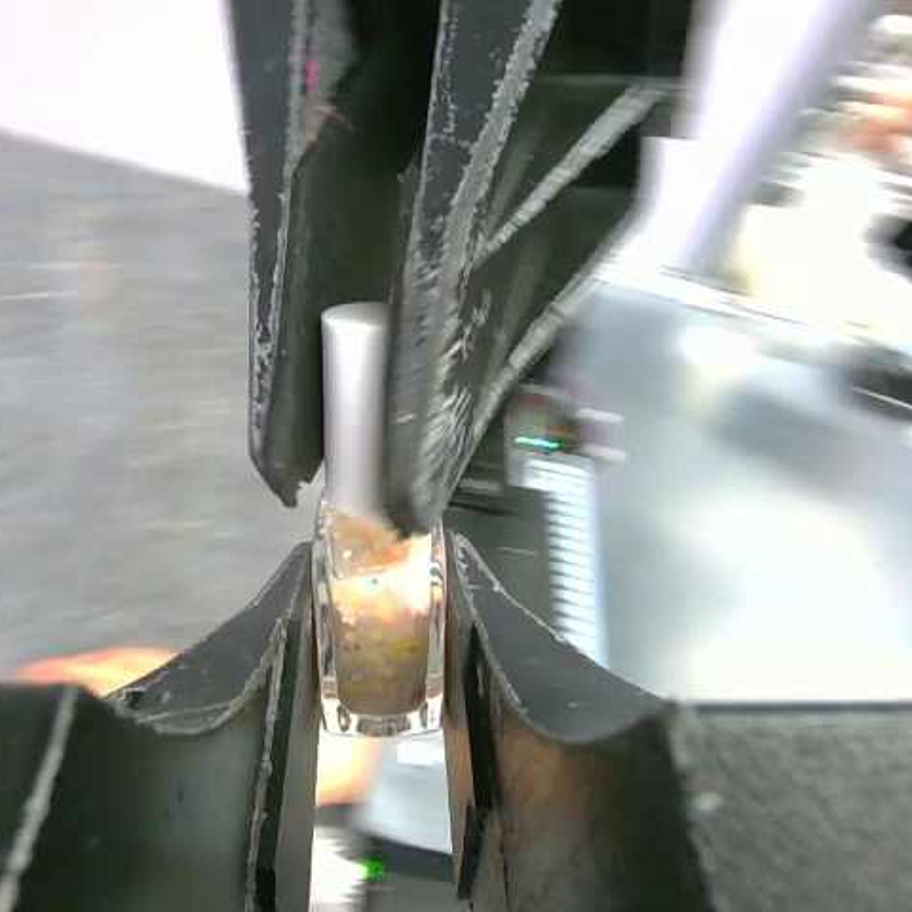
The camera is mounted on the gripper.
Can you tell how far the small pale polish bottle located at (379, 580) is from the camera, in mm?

111 millimetres

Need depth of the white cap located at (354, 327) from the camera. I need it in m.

0.10 metres

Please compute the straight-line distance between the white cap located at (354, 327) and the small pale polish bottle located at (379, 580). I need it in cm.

4 centimetres

